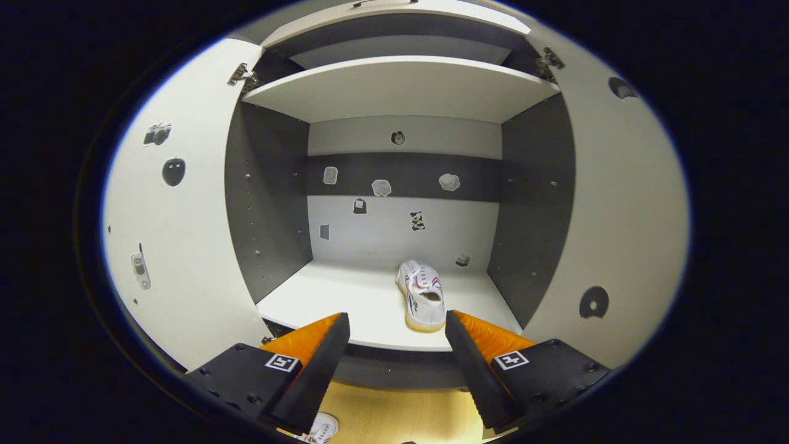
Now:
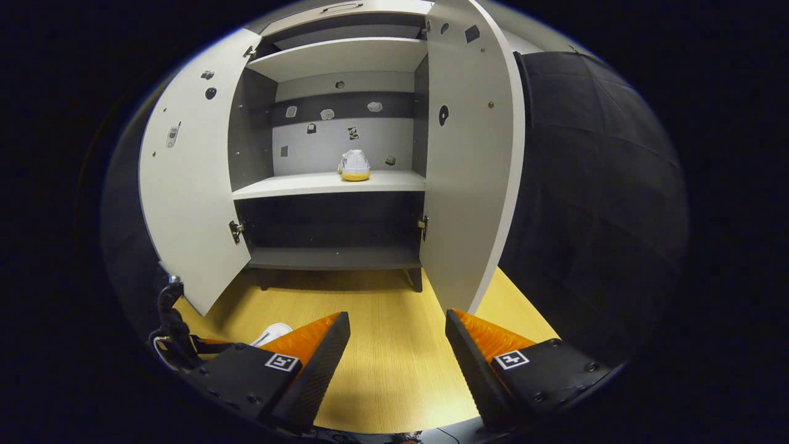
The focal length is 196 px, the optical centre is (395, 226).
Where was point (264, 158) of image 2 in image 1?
[297, 242]
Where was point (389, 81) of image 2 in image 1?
[470, 140]
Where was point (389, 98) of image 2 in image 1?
[468, 169]
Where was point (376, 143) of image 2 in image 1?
[448, 239]
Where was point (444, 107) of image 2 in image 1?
[593, 289]
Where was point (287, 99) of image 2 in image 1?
[324, 153]
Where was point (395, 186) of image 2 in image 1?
hidden
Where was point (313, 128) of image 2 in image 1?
[362, 206]
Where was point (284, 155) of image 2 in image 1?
[325, 237]
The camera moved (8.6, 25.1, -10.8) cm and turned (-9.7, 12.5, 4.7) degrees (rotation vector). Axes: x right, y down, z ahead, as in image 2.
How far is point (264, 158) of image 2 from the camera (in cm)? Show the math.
Same point in image 1: (297, 242)
Lens distortion: too large to triangulate
Depth ≈ 49.9 cm
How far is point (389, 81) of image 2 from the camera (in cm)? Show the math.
Same point in image 1: (470, 140)
Lens distortion: too large to triangulate
Depth ≈ 48.4 cm
